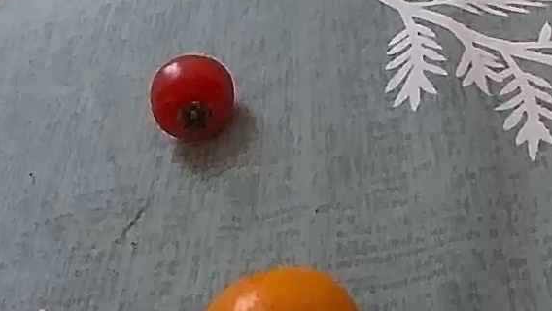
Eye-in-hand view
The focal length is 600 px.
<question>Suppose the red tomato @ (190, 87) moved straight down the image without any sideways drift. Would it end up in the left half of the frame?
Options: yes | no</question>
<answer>yes</answer>
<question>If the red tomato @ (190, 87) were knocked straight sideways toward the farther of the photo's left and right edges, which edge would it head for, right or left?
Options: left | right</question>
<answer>right</answer>
